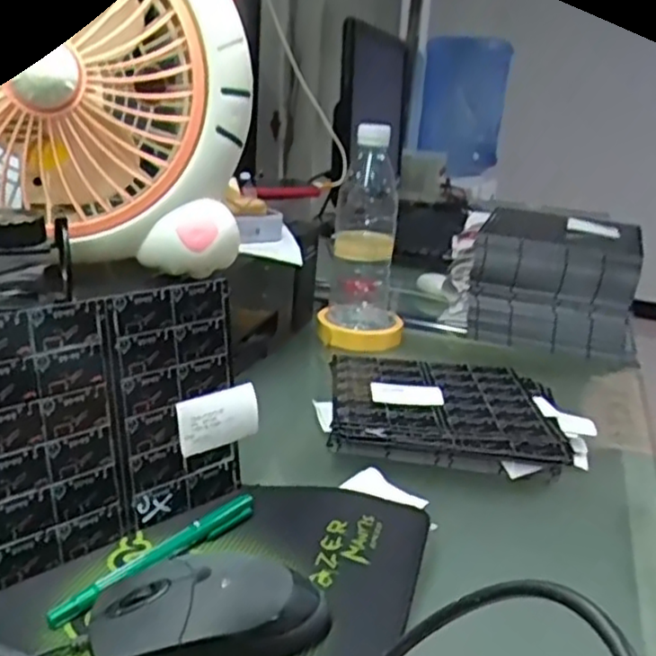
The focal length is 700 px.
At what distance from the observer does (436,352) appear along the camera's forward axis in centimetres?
85.0

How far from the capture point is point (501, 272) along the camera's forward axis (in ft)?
2.445

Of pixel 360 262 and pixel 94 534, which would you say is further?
pixel 360 262

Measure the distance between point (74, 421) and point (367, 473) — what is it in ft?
0.626

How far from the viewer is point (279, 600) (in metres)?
0.334

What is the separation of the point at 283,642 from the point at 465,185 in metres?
1.744

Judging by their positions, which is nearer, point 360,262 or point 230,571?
point 230,571

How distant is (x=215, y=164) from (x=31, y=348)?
0.183 meters

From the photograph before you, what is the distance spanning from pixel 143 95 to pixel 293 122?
1270 millimetres

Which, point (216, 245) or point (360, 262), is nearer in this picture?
point (216, 245)

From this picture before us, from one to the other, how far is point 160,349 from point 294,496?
0.130m

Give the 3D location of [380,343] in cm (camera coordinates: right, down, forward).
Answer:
(5.5, 1.6, 72.7)

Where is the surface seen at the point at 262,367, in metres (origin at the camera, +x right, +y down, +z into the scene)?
(-0.068, 0.041, 0.730)

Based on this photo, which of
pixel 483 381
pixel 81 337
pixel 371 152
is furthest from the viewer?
pixel 371 152

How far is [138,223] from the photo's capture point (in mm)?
459

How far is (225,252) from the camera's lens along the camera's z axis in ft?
1.612

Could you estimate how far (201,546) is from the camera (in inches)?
16.02

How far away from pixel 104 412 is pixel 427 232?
1.000m

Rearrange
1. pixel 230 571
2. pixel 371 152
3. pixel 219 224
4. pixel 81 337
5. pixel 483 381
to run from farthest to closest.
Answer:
pixel 371 152 > pixel 483 381 > pixel 219 224 > pixel 81 337 > pixel 230 571

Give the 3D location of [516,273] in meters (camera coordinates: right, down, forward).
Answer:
(0.201, -0.058, 0.746)

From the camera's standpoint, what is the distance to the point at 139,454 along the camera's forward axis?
40.9 centimetres

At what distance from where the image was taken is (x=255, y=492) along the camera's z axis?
18.01 inches

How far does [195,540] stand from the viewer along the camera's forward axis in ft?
1.328
